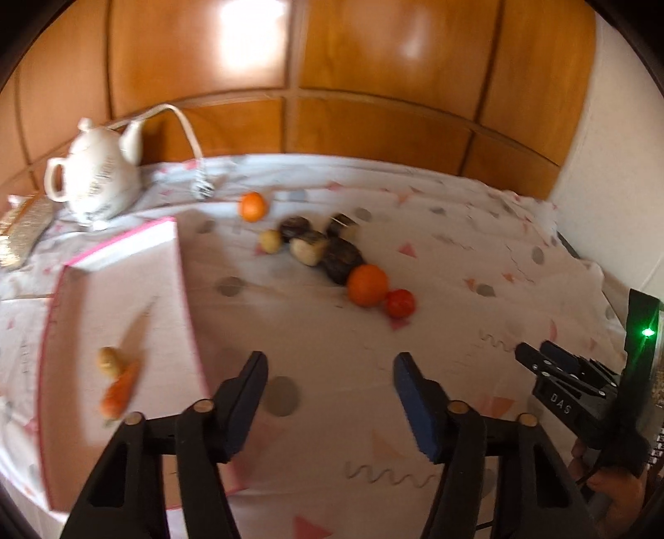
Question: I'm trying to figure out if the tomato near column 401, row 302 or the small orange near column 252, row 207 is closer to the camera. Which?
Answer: the tomato

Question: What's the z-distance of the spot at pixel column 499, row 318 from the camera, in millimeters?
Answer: 254mm

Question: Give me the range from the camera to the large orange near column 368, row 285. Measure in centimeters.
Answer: 23.1cm

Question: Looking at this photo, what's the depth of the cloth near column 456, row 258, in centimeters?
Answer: 32.4cm

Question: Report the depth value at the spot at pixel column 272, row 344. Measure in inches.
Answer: 8.0in

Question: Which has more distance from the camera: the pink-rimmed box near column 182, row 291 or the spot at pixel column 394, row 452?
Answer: the pink-rimmed box near column 182, row 291

